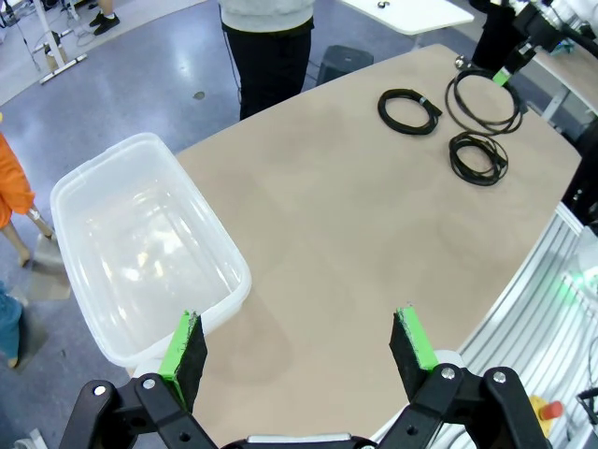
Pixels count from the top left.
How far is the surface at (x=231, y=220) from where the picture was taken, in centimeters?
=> 56.5 centimeters or so.
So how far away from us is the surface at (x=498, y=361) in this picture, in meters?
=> Somewhere near 0.600 meters.
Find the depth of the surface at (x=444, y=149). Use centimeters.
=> I'd estimate 68.8 centimeters.
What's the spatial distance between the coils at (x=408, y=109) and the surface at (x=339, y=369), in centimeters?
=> The distance is about 60.3 centimeters.
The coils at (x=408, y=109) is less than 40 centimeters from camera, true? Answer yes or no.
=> no
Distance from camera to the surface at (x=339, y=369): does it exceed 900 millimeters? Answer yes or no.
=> no
